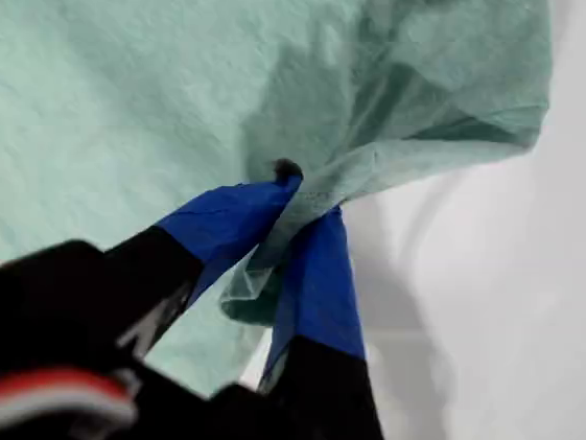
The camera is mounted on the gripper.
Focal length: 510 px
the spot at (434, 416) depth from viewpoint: 9.8 in.
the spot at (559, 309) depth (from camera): 8.2 in.
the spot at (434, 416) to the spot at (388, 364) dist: 1.4 in.
